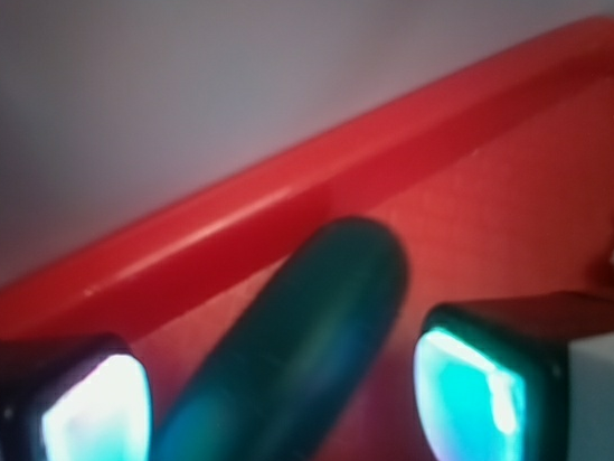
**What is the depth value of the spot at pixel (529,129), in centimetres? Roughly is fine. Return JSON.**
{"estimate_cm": 11}

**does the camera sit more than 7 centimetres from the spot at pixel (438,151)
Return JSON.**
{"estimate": true}

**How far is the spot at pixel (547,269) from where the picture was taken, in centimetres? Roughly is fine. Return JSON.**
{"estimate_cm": 9}

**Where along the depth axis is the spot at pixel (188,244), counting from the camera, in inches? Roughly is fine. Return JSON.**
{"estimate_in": 3}

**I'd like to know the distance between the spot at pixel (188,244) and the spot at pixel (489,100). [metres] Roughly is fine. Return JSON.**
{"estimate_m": 0.09}

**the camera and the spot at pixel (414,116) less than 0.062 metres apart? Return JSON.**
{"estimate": false}

